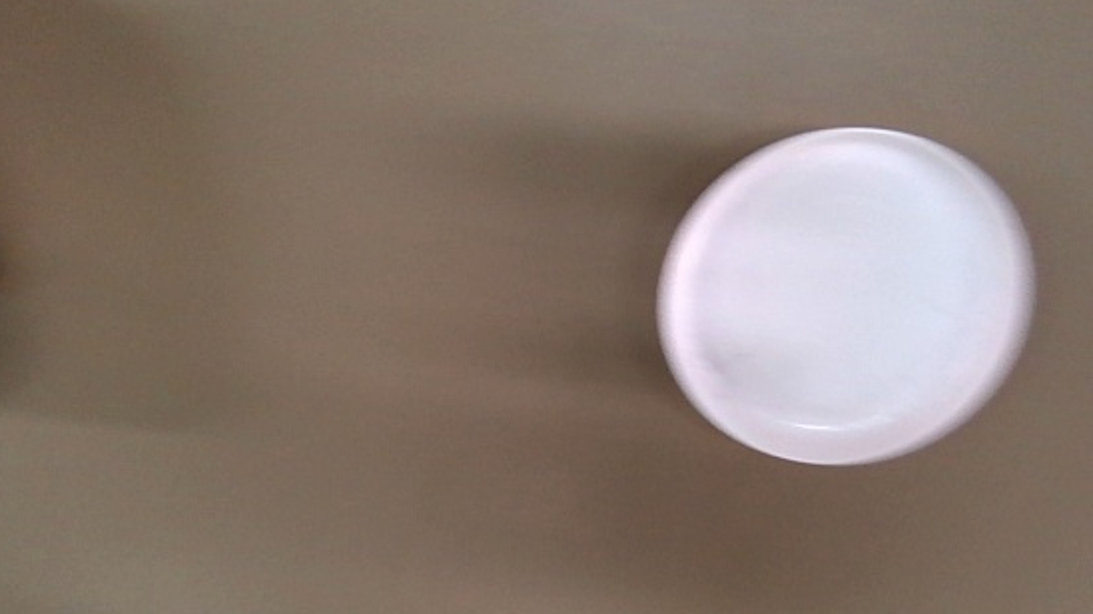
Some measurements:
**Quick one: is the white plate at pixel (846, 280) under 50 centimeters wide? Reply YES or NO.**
YES

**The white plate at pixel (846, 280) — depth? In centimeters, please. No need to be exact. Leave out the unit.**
41

